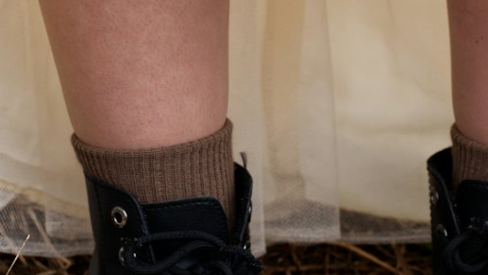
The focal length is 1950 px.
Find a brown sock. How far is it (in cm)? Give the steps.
Pixel: (167, 170)
Endpoints: (78, 161), (233, 175)
Span in the image = sqrt((233 - 78)^2 + (175 - 161)^2) = 156 px
Physical span: about 8.9 cm
Depth = focal length * physical span / span in the image = 1950 * 8.9 / 156 = 111.2 cm
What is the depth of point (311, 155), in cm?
133.2
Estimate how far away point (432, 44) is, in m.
1.33
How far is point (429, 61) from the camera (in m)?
1.34
